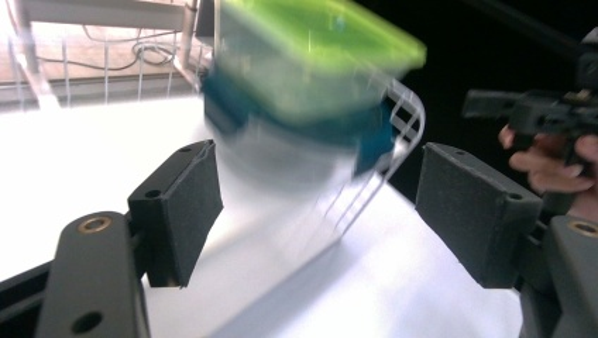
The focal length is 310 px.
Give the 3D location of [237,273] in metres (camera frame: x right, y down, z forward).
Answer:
(-0.075, 0.132, 0.381)

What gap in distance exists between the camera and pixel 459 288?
52.1 cm

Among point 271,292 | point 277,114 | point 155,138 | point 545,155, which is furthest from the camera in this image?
point 155,138

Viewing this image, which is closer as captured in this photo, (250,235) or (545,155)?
(545,155)

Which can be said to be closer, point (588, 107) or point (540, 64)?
point (588, 107)

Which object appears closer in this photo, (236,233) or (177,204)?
(177,204)

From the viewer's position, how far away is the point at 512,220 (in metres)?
0.074

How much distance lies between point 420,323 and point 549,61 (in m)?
0.994

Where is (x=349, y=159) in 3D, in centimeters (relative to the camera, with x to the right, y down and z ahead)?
(3.3, -0.6, 19.9)

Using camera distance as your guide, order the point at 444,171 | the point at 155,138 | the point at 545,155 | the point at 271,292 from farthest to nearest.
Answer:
the point at 155,138
the point at 271,292
the point at 545,155
the point at 444,171

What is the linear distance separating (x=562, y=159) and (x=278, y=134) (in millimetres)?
279

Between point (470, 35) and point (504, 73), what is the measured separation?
0.193m

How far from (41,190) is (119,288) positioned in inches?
16.32

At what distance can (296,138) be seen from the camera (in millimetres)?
184

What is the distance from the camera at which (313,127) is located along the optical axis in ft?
0.612

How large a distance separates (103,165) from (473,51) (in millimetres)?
1235

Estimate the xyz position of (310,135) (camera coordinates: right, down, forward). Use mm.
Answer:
(8, -20, 185)

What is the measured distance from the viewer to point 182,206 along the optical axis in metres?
0.080

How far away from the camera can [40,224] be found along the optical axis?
334mm

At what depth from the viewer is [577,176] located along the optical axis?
0.940 ft

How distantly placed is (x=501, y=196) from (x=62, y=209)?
1.413 ft

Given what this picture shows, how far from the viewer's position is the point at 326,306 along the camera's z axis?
1.339 feet

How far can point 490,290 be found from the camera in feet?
1.786
